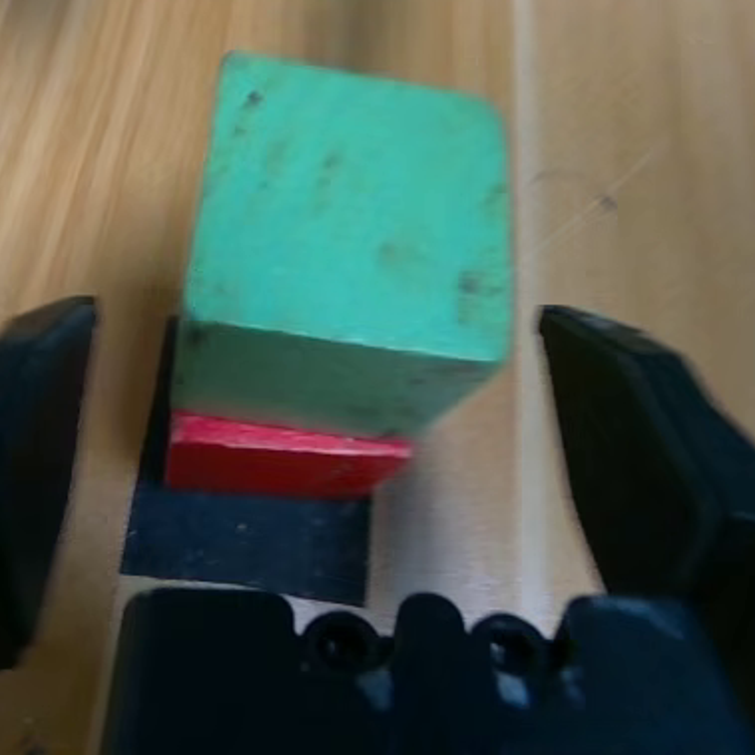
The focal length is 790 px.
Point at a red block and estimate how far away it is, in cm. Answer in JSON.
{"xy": [216, 453], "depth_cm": 13.4}
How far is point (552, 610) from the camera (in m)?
0.16
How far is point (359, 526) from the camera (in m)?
0.16
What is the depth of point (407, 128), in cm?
10.9
